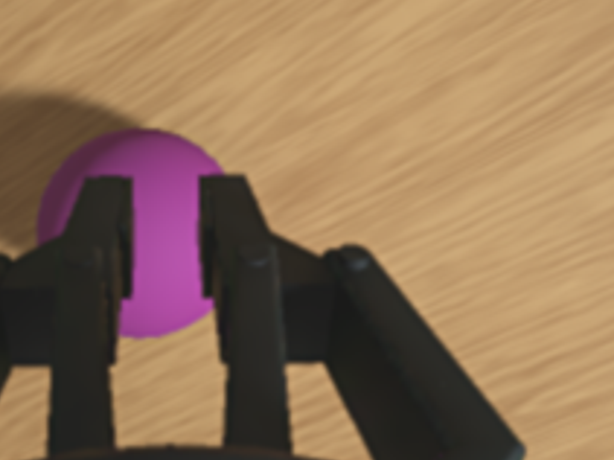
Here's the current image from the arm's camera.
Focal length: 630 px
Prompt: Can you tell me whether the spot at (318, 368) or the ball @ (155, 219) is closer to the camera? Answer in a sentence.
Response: Comparing the spot at (318, 368) and the ball @ (155, 219), the smaller distance from the camera belongs to the ball @ (155, 219).

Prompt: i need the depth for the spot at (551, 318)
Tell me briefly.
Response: The spot at (551, 318) is at a depth of 24.9 cm.

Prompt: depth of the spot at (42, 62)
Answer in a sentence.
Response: The z-distance from the camera to the spot at (42, 62) is 24.1 cm.

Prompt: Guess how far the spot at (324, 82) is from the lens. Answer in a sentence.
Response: Measured from the camera, the spot at (324, 82) is 23.6 cm away.

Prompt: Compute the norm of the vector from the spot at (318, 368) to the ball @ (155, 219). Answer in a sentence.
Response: The distance of the spot at (318, 368) from the ball @ (155, 219) is about 10.6 cm.

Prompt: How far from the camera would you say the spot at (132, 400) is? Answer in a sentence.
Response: The distance between the camera and the spot at (132, 400) comes out to 27.0 cm.

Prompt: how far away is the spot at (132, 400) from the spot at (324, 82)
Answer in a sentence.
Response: Taking depth into account, the spot at (324, 82) and the spot at (132, 400) are 15.4 cm apart.

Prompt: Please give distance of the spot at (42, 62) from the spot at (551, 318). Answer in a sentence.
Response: The spot at (42, 62) and the spot at (551, 318) sit about 21.4 cm from each other.

